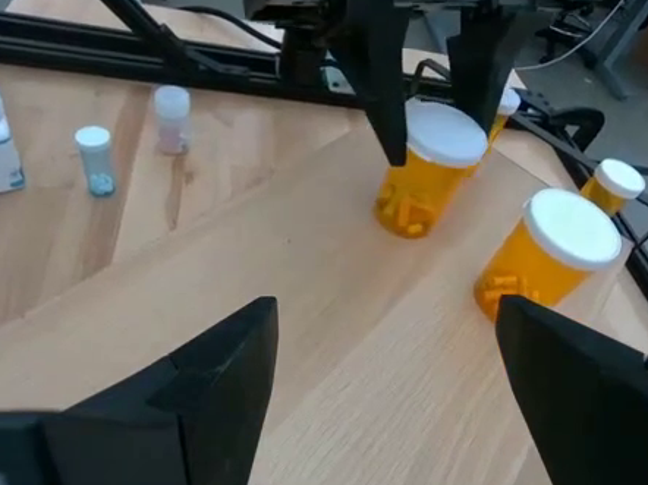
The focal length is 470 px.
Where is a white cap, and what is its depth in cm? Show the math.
Pixel: (571, 227)
Endpoints: (533, 197), (610, 262)
Apparent size = sqrt((610 - 533)^2 + (262 - 197)^2) = 101 px
Actual size ≈ 4.3 cm
Distance from the camera = focal length * actual size / apparent size = 470 * 4.3 / 101 = 20.0 cm
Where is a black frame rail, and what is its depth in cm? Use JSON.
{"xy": [141, 54], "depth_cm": 55.4}
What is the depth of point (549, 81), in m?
2.768
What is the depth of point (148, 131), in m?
0.496
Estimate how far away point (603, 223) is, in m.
0.221
